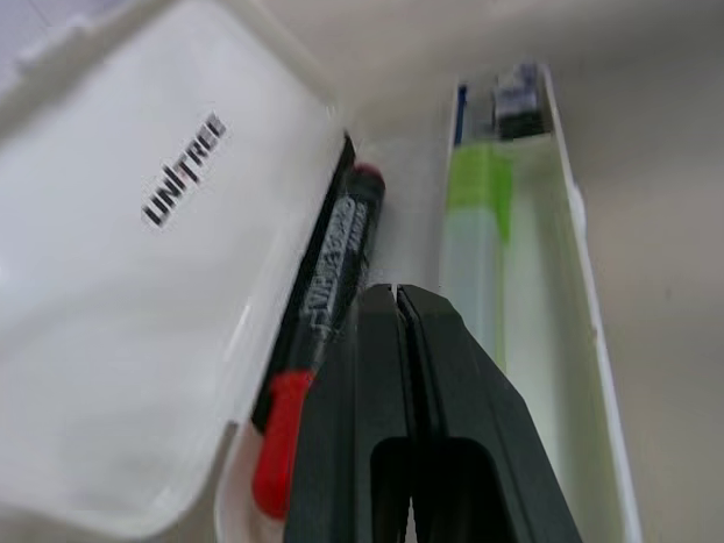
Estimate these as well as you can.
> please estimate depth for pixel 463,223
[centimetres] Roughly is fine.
It's 15 cm away.
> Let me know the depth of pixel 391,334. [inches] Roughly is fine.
Estimated at 3 in.
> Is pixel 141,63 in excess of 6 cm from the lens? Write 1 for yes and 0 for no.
1
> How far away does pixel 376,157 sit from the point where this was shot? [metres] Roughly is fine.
Roughly 0.21 m.
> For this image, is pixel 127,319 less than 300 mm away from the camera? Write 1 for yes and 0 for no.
1
